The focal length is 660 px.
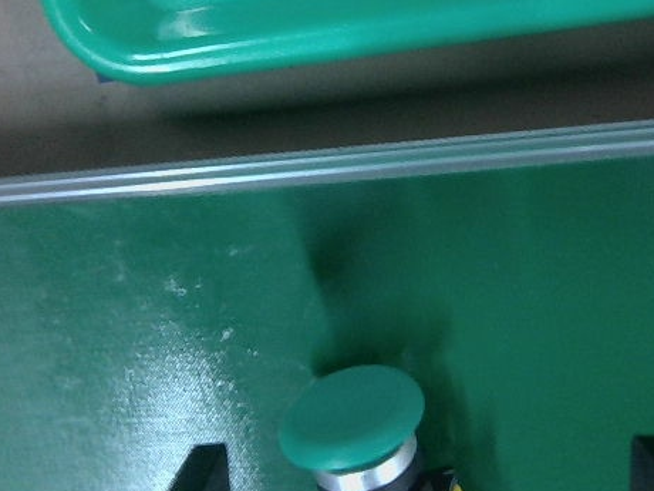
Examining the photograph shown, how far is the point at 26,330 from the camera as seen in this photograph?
19.2cm

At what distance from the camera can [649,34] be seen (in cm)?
20.8

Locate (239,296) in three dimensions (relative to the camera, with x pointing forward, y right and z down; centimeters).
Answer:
(18.2, -2.4, 1.4)

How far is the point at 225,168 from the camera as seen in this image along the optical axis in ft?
0.58

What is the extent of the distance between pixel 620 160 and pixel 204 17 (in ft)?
0.44

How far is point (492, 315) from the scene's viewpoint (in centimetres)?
17.7

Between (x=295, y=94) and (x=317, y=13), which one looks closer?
(x=317, y=13)

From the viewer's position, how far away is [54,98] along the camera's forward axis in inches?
9.27

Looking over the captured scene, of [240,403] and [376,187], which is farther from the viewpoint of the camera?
[240,403]

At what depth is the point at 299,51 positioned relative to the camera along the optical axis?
19.6cm

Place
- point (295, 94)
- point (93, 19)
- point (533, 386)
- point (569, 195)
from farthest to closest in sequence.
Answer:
1. point (295, 94)
2. point (93, 19)
3. point (533, 386)
4. point (569, 195)

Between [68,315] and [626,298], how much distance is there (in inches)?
5.95

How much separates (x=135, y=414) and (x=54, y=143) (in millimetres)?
104

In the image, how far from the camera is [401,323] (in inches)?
7.09

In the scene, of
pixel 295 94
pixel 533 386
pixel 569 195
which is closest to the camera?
pixel 569 195

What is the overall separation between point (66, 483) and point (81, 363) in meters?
0.04

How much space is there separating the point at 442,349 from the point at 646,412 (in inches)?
2.38

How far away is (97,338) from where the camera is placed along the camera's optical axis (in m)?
0.19

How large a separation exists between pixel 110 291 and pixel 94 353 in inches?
0.81

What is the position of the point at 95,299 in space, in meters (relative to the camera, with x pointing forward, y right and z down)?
(0.186, -0.063, 0.015)

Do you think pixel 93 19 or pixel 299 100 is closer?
pixel 93 19

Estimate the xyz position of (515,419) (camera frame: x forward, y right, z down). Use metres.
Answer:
(0.187, 0.054, 0.049)

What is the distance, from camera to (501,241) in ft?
0.55
